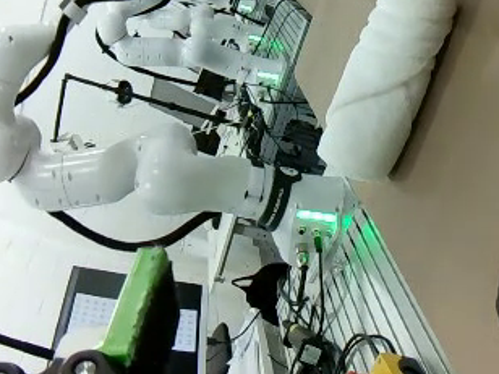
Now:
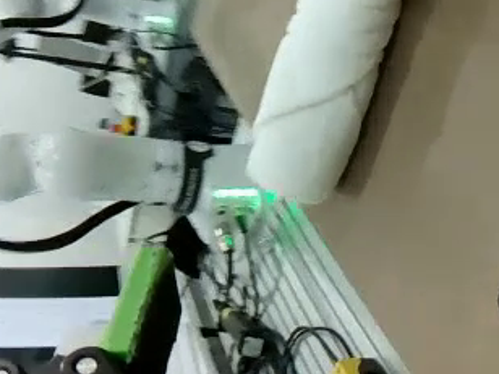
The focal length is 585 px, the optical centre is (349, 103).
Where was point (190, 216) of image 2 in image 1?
[273, 234]
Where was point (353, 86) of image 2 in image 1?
[407, 83]
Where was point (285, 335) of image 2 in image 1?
[342, 345]
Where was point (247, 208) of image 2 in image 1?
[325, 231]
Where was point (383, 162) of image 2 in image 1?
[426, 148]
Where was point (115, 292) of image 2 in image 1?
[193, 308]
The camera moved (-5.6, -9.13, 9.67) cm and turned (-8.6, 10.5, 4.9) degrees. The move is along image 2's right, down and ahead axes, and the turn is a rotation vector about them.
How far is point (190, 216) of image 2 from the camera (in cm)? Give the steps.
In image 1: (273, 234)
Lens distortion: too large to triangulate
Depth by eye ≈ 98.8 cm
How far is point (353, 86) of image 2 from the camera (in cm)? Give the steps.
In image 1: (407, 83)
Lens distortion: small
Without the rotation = (407, 83) rotated by (8.6, -10.5, -4.9) degrees = (294, -6)
Parallax in y = -6 - 86 = -92 px
Pixels from centre = -6 - 103 = -109 px
Depth = (focal length · move down - pixels from centre · move ahead) / parallax = (585 · (-9.13) - (-109) · 9.67) / (-92) = (-5341.05 - (-1054.03)) / (-92) = -4287.02 / (-92) = 46.6 cm
